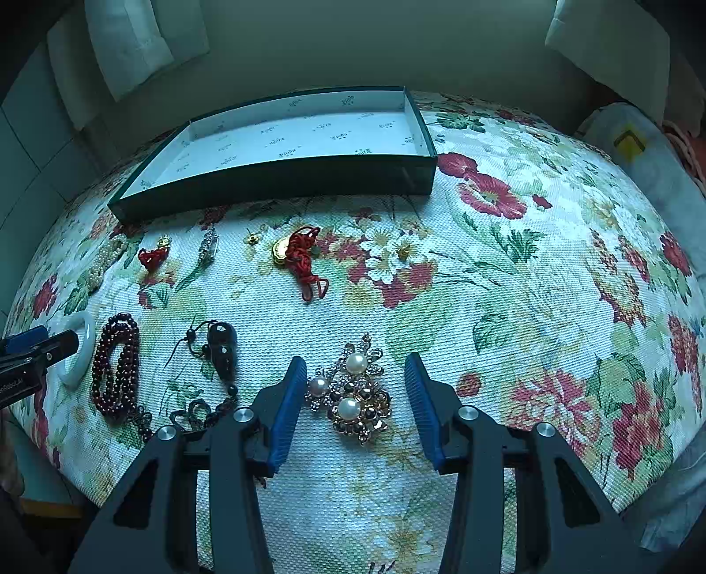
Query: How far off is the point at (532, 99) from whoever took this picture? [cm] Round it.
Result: 42 cm from the camera.
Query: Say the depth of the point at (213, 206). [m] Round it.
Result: The camera is 0.21 m from the point at (213, 206).
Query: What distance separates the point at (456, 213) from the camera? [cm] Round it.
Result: Roughly 18 cm.
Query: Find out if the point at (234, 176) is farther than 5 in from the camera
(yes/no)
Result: yes
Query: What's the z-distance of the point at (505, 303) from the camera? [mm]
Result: I'd estimate 142 mm.
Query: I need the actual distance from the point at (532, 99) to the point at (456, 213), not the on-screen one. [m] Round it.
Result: Roughly 0.60 m.
